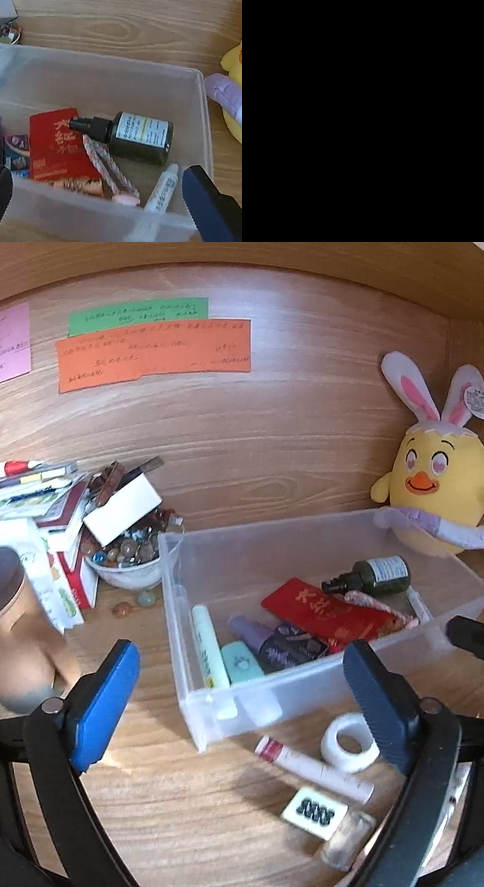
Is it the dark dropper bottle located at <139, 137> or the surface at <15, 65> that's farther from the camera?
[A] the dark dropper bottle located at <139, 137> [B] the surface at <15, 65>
B
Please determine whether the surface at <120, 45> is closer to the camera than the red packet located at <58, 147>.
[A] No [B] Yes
A
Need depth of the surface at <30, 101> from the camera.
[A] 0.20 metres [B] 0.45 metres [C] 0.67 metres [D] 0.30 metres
D
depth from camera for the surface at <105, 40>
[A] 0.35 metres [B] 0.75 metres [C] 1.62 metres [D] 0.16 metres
A
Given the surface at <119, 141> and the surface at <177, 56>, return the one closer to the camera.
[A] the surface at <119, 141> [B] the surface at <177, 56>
A
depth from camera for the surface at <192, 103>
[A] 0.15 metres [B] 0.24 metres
B
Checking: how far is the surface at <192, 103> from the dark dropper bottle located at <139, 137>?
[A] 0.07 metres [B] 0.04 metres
A
